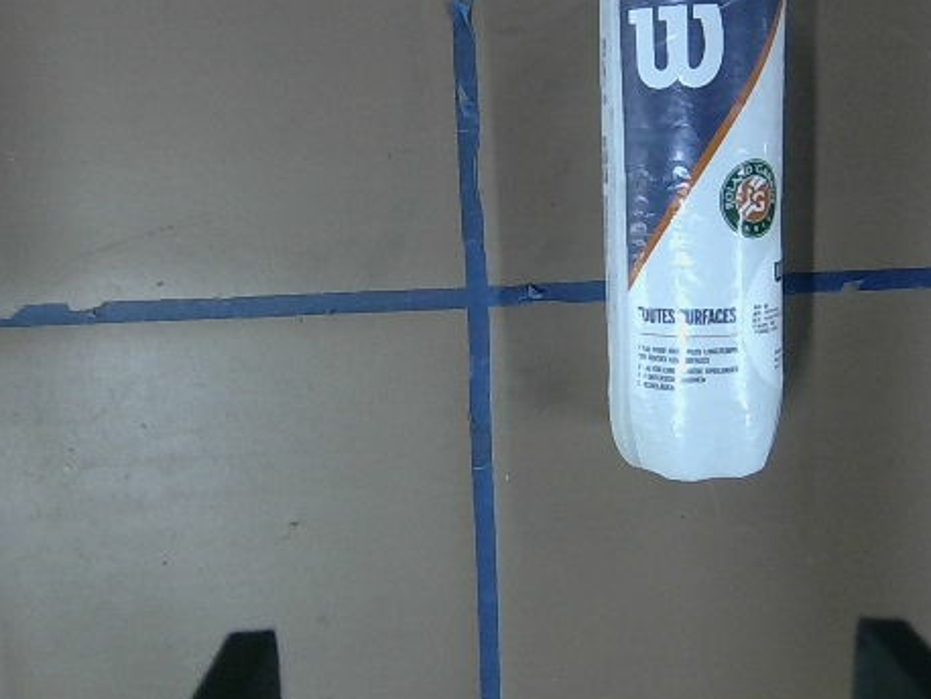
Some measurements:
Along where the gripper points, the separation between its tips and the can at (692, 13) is 21 centimeters.
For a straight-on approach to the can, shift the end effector 6 centimeters right and 14 centimeters up.
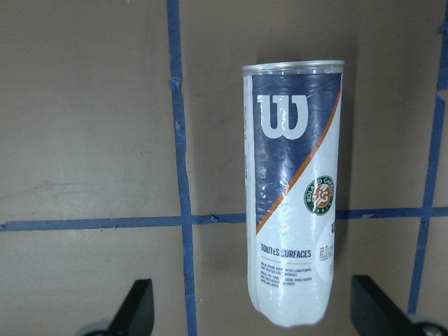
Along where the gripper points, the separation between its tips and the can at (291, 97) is 7 centimeters.
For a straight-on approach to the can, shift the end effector 3 centimeters right and 10 centimeters up.
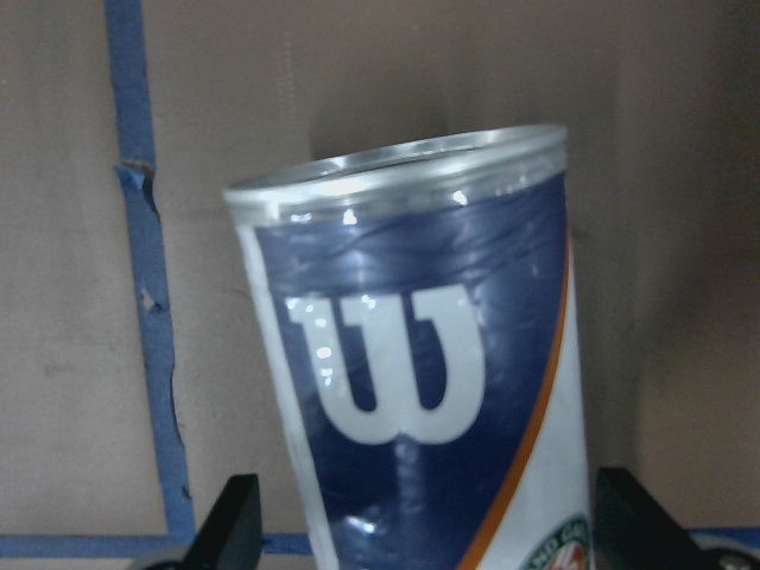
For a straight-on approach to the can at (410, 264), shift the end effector 1 centimeter left and 7 centimeters up.
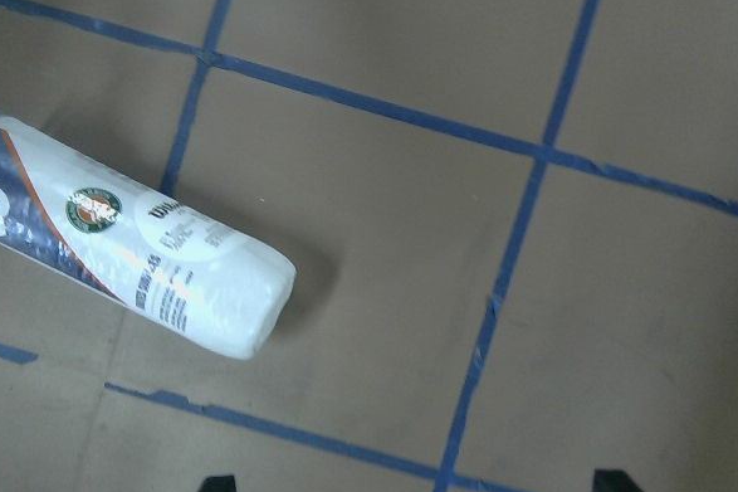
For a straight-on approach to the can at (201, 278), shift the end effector 11 centimeters left and 4 centimeters up.
